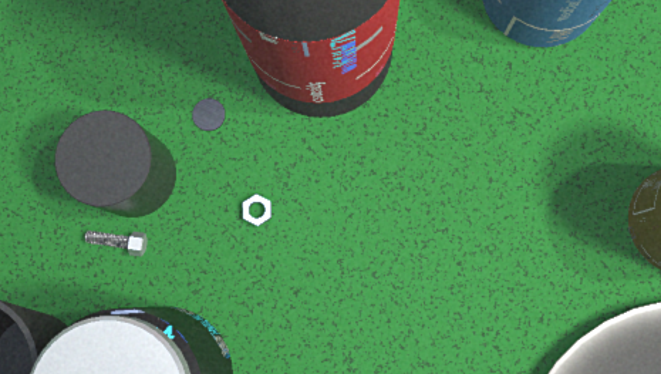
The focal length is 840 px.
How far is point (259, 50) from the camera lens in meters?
0.40

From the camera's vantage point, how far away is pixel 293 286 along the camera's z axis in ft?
1.66

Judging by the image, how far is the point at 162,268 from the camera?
0.51 metres

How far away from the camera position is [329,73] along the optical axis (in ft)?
1.37

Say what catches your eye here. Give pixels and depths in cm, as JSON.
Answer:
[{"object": "cylinder", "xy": [114, 165], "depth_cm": 45.2}, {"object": "bolt", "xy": [121, 241], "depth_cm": 50.2}, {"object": "coin", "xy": [208, 114], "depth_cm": 51.8}]

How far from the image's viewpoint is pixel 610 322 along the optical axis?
1.571 ft

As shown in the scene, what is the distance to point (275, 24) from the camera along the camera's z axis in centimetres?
34.6

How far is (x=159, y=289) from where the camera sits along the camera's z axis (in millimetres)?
507

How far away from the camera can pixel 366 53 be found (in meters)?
0.41
